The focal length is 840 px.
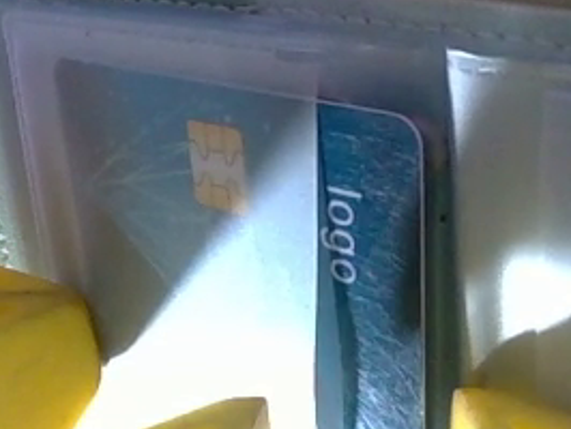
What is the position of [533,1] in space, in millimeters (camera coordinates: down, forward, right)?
(-20, 76, 24)

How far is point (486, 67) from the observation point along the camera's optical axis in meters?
0.08

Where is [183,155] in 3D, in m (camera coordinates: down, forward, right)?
(-0.007, 0.103, -0.012)

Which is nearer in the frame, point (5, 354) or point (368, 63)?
point (368, 63)

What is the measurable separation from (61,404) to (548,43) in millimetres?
84

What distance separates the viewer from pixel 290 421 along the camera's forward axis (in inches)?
4.38

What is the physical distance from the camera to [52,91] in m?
0.12

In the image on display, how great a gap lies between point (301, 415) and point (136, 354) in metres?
0.03

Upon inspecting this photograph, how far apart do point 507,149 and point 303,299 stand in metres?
0.03

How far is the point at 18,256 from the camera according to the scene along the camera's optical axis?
0.14 metres

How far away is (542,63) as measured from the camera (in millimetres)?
74

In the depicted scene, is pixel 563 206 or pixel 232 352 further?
pixel 232 352

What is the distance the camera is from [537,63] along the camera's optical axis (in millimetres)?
75

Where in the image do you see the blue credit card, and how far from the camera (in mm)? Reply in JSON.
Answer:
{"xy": [370, 237], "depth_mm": 88}

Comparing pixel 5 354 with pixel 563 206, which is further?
pixel 5 354

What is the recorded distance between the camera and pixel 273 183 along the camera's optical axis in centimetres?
9.6

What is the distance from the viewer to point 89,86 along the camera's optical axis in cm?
11.0

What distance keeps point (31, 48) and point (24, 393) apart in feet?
0.15
